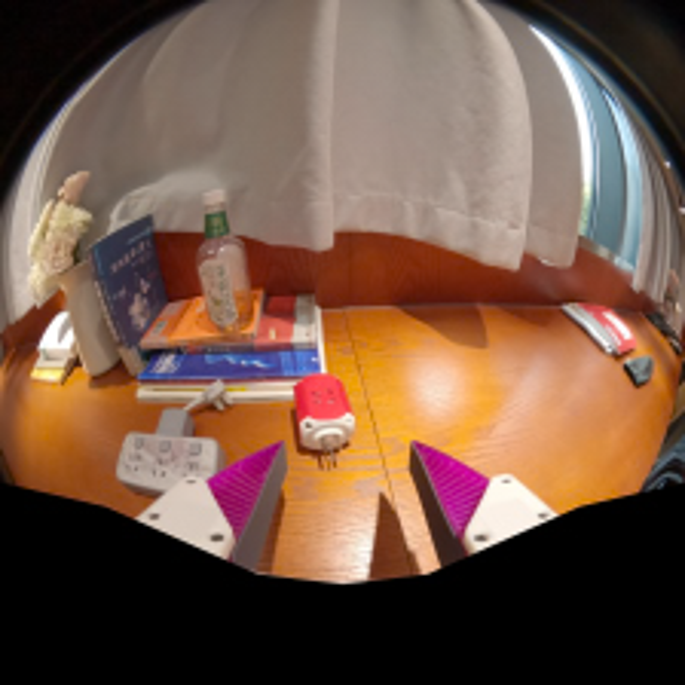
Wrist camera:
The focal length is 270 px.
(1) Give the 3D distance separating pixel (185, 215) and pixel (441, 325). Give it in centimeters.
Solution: 51.2 centimeters
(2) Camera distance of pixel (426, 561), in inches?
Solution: 6.8 inches
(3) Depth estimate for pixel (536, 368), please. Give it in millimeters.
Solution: 387 millimeters
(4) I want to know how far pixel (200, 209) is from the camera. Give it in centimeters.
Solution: 36.1 centimeters
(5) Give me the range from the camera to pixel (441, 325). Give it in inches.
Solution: 19.1 inches
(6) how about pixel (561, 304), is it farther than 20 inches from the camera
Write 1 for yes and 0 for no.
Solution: 1
